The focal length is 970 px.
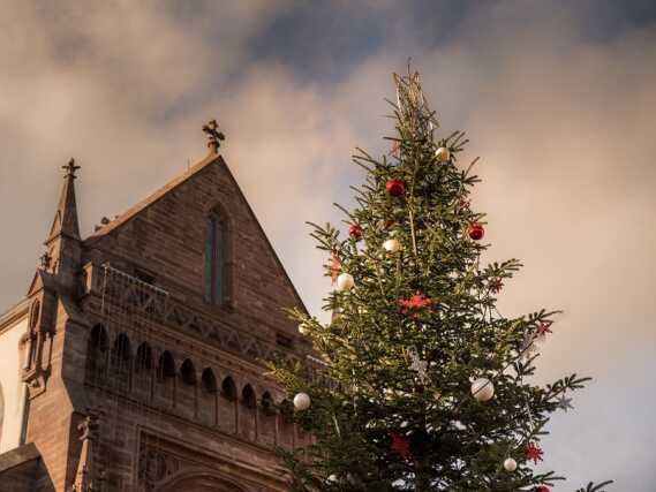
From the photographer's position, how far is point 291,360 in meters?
26.5

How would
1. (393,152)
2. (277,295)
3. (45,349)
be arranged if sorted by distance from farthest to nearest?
(277,295), (45,349), (393,152)

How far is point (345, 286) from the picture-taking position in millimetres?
15217

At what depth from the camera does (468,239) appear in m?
16.3

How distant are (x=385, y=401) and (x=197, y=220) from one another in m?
14.1

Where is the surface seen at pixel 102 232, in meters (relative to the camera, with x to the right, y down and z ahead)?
(-5.85, -0.36, 24.91)

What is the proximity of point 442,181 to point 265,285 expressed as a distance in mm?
12398

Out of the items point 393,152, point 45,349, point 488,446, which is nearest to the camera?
point 488,446

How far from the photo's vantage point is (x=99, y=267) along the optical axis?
23460 mm

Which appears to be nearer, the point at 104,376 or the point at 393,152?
the point at 393,152

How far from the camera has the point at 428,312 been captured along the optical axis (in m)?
15.2

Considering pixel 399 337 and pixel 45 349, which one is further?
pixel 45 349

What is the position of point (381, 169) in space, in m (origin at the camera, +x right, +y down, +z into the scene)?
(0.94, -1.34, 17.10)

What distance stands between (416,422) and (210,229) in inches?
591

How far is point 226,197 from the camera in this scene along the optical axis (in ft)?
97.2

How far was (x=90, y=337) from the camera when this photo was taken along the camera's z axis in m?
22.4

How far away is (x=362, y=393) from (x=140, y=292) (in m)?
10.7

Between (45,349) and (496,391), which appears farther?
(45,349)

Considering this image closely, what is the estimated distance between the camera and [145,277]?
2519cm

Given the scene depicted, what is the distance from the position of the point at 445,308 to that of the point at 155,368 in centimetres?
973

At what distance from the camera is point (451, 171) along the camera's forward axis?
17523 mm

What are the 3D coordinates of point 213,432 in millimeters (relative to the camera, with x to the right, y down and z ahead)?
(-2814, 4605, 23786)

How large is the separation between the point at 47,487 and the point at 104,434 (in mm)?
1760
